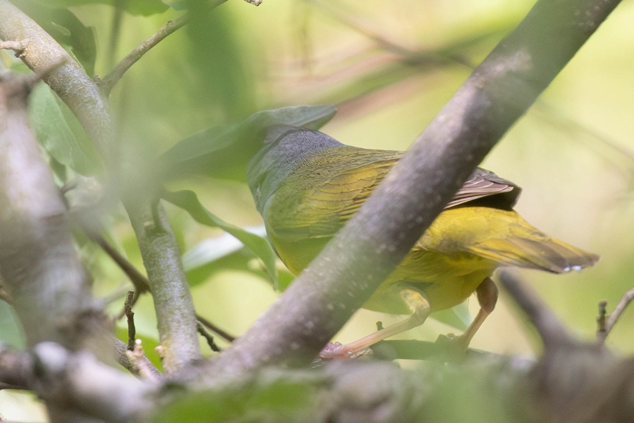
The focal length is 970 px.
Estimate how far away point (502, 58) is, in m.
0.163
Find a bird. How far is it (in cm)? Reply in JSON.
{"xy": [435, 261], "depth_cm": 25.9}
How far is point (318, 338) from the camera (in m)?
0.163
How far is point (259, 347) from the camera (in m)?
0.162
